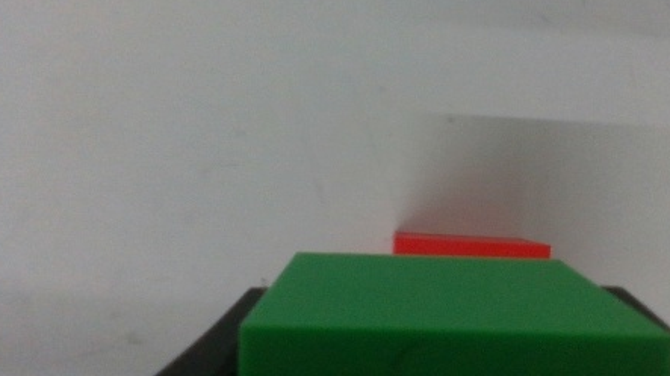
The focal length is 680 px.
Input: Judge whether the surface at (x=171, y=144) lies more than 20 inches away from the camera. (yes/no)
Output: No
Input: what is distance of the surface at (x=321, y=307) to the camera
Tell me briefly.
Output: About 4.0 inches from the camera.
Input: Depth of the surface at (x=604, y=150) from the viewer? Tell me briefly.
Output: About 10.0 inches.
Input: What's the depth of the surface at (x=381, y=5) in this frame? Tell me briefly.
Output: 10.2 inches or so.
